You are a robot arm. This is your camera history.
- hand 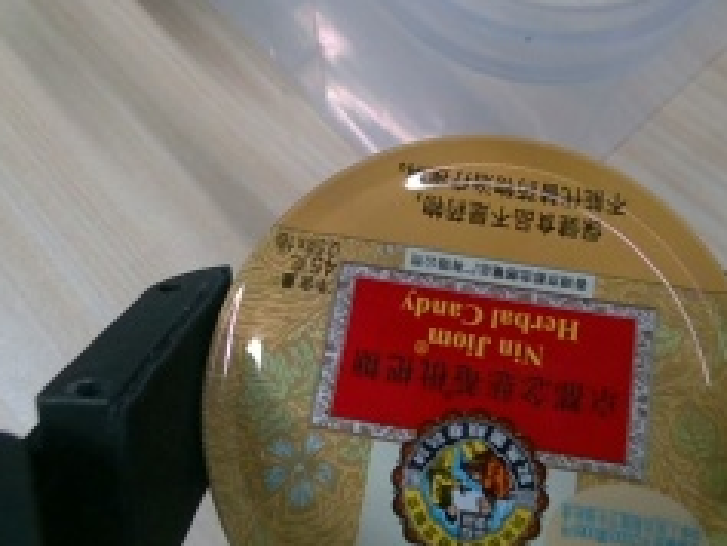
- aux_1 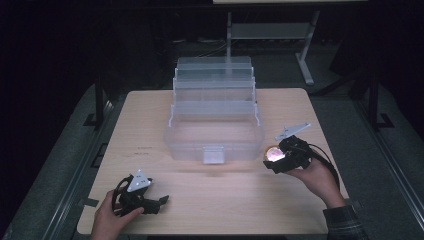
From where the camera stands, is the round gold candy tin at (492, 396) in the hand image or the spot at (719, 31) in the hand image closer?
round gold candy tin at (492, 396) in the hand image
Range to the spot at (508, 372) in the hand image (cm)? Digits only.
7
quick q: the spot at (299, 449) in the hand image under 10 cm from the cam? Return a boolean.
true
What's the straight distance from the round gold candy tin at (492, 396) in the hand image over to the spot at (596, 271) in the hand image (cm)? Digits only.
2
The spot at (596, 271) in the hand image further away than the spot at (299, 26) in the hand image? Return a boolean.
false
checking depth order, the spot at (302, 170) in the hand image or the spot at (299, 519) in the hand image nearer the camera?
spot at (299, 519) in the hand image
